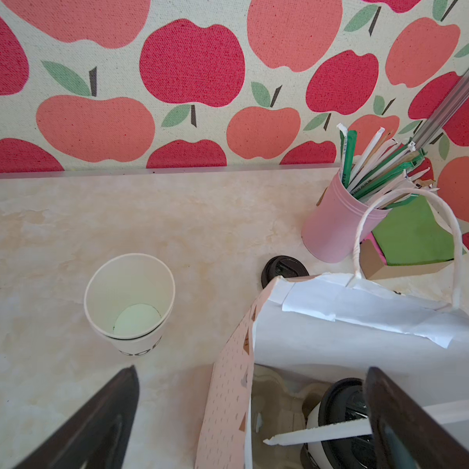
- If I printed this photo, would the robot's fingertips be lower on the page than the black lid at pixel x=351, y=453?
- no
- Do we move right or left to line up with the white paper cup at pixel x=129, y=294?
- left
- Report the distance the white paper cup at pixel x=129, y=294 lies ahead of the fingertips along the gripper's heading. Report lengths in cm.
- ~21.1 centimetres
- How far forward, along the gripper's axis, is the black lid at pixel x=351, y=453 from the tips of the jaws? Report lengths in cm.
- ~6.4 centimetres
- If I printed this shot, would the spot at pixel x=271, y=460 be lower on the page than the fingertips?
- yes
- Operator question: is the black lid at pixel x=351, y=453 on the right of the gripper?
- yes
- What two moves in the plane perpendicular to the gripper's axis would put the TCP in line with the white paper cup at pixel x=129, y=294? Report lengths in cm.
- left 15.9 centimetres, then down 13.9 centimetres
